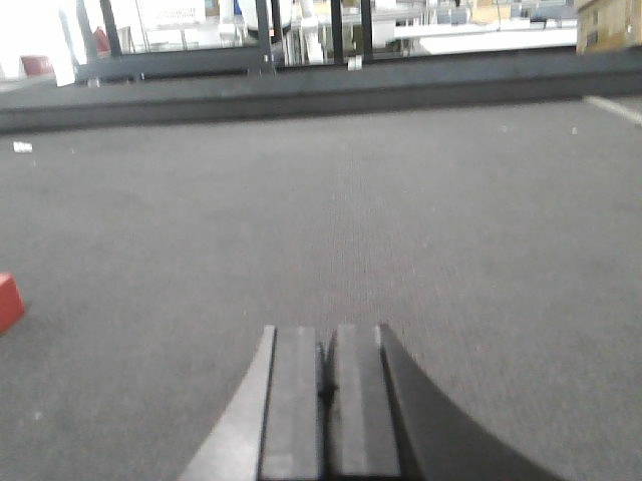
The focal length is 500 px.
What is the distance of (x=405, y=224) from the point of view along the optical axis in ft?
1.61

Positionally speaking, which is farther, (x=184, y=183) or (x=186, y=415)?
(x=184, y=183)

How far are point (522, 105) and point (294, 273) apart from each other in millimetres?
638

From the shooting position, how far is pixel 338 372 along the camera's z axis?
9.5cm

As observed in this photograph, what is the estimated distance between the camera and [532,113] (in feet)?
2.70

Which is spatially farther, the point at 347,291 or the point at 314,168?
the point at 314,168

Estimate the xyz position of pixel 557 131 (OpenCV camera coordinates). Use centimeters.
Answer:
(34.3, -13.4, 72.3)

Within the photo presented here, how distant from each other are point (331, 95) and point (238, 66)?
77.9 centimetres

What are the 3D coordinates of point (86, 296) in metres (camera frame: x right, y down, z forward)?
(-0.195, 0.061, 0.416)

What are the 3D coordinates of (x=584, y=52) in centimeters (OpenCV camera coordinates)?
(51.2, -33.4, 97.1)

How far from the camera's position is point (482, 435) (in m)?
0.08

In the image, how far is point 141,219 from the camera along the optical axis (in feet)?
1.82

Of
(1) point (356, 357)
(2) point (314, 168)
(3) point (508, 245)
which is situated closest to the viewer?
(1) point (356, 357)

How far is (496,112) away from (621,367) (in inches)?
24.79

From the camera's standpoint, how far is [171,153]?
2.560ft

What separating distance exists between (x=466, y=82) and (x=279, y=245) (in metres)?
0.59

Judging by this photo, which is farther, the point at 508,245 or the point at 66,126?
the point at 66,126

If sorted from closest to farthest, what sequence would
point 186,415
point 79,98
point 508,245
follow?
point 186,415
point 508,245
point 79,98

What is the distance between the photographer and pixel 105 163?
29.73 inches

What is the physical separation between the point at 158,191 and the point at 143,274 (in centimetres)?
21.3

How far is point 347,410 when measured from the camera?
0.278ft

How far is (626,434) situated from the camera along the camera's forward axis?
0.824 feet

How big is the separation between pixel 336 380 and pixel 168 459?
8.14 inches
